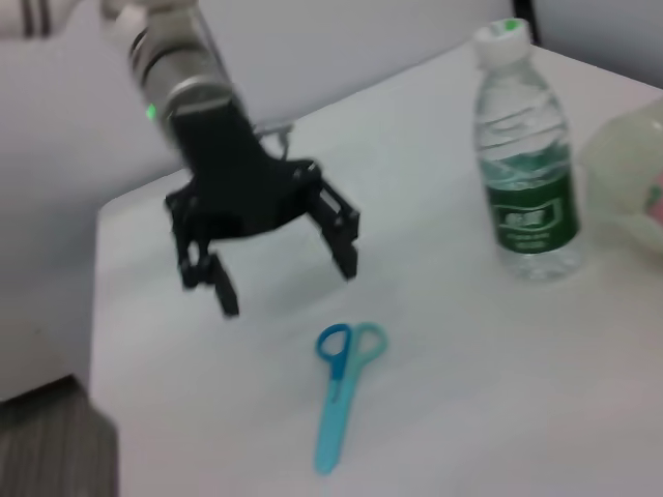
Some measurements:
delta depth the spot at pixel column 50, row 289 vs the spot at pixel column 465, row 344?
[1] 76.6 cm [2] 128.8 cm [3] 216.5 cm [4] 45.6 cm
4
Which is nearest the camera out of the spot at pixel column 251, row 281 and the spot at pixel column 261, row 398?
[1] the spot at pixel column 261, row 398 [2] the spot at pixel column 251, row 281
1
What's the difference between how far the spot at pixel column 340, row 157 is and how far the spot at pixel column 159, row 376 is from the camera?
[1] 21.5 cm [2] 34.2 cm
1
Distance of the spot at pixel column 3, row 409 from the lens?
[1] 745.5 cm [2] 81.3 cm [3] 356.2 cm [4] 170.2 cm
4
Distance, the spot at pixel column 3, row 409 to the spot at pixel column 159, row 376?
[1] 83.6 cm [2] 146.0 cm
2
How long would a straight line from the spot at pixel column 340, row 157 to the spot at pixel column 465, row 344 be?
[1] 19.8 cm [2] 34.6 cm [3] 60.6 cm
2
